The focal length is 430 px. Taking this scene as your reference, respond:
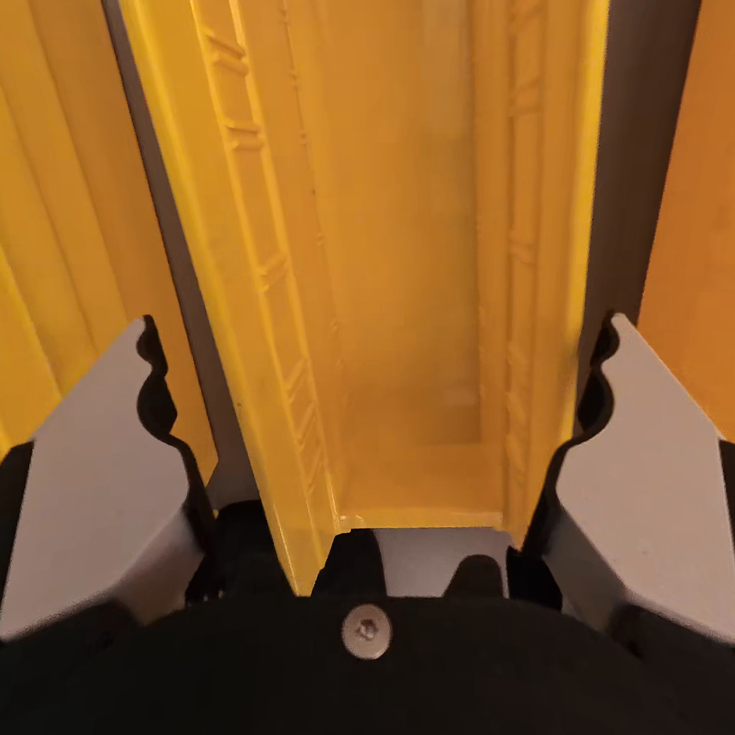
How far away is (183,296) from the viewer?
0.236m

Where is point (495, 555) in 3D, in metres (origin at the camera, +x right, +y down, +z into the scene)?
(0.090, 0.129, 0.305)

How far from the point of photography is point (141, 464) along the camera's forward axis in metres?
0.079

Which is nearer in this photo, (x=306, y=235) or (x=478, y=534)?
(x=306, y=235)

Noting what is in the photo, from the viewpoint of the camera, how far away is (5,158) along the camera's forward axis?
12.6cm

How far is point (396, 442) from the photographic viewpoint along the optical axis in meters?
0.265

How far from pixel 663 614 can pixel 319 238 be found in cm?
18.7

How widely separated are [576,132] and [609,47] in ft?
0.369

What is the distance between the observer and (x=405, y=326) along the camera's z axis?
0.231 metres

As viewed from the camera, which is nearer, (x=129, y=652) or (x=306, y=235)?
(x=129, y=652)

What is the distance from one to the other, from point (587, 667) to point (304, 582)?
0.550ft

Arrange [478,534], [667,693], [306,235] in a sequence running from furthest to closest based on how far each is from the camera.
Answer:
[478,534] > [306,235] > [667,693]

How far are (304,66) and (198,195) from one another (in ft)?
0.352

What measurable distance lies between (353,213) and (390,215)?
0.019 metres

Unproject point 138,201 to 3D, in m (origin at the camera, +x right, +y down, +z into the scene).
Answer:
(-0.107, -0.079, 0.198)

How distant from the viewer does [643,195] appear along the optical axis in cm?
18.8

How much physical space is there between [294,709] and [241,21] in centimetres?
17.3

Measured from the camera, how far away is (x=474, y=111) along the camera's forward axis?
0.177 meters

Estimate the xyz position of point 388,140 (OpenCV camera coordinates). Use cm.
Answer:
(1.0, -10.5, 18.8)

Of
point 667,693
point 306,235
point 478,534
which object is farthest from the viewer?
point 478,534

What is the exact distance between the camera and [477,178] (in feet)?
0.613

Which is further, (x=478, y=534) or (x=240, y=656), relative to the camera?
(x=478, y=534)

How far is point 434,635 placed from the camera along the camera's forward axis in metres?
0.052
